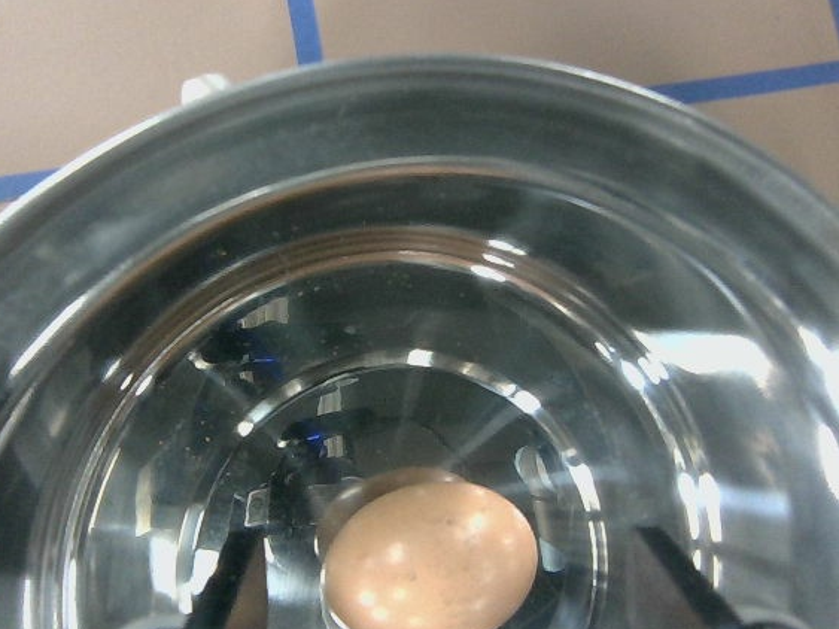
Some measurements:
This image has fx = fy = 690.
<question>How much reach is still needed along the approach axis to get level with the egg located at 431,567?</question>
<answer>19 mm</answer>
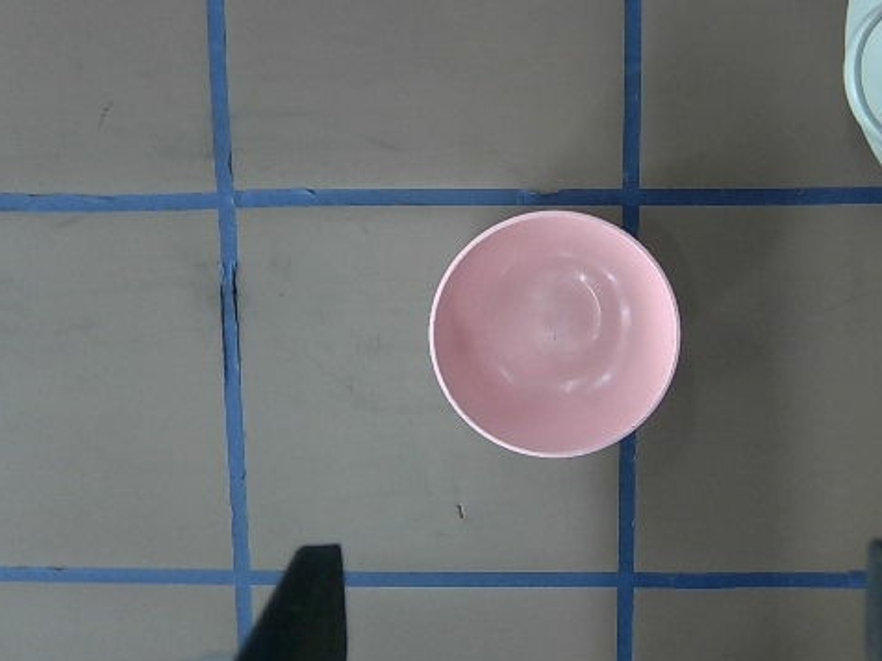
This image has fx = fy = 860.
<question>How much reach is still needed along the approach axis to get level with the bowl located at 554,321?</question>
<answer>345 mm</answer>
